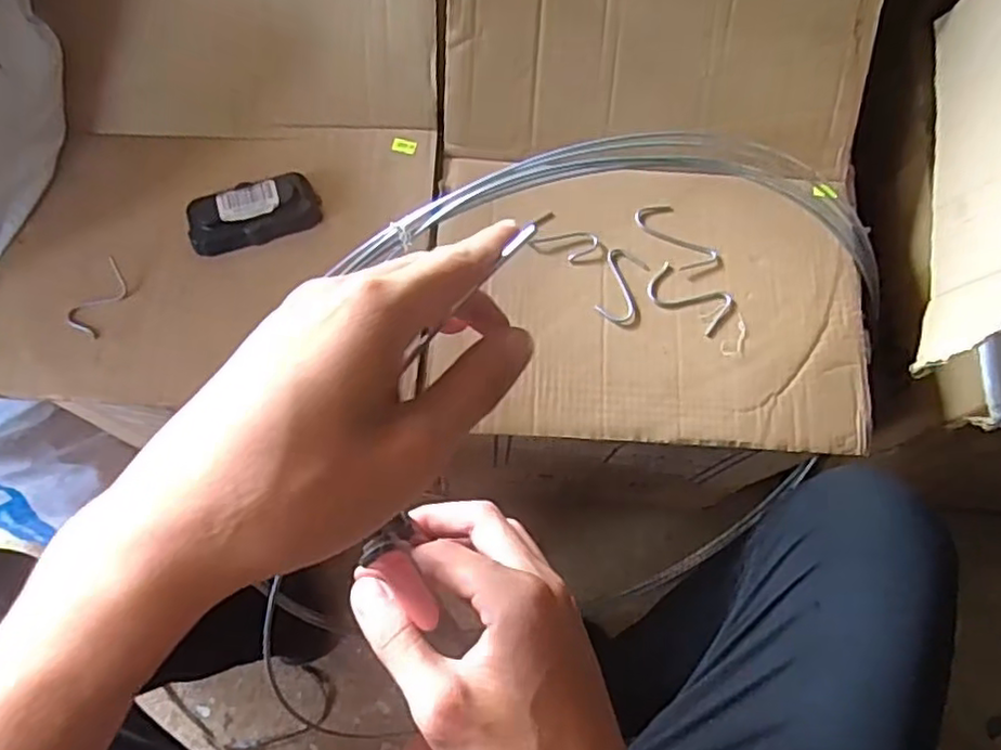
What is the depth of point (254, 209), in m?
0.580
